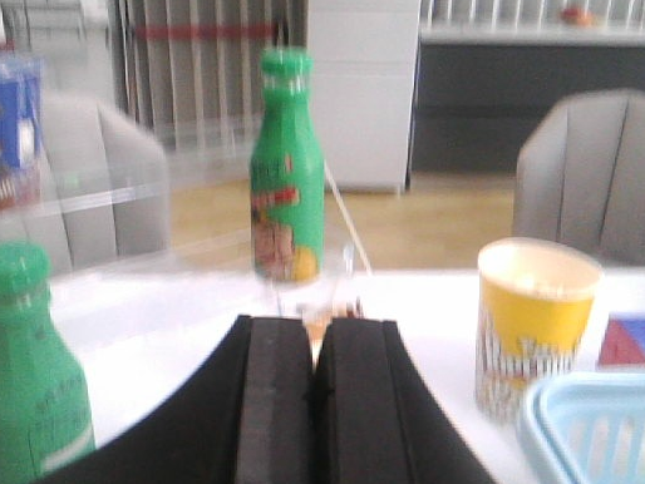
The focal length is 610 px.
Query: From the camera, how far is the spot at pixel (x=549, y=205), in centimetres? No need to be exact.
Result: ~174 centimetres
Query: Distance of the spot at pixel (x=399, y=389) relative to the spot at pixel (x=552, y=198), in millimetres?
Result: ~1764 millimetres
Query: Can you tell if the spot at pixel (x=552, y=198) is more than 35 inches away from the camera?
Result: yes
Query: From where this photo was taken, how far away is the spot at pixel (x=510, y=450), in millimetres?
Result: ~639 millimetres
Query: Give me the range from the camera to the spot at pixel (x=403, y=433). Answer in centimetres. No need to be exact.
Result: ~8 centimetres
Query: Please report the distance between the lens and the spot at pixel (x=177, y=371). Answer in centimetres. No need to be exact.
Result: ~74 centimetres
